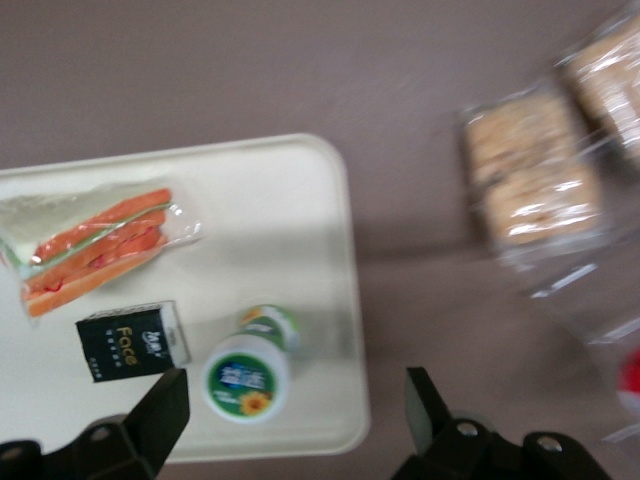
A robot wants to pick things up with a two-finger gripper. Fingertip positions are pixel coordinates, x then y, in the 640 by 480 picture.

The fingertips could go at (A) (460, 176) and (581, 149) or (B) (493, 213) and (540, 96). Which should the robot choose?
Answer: A

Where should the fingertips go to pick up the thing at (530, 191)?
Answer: [[460, 188], [588, 159]]

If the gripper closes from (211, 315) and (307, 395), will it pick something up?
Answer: Yes

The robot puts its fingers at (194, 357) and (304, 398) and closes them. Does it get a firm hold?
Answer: Yes

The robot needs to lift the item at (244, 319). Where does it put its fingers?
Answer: [[205, 339], [303, 385]]

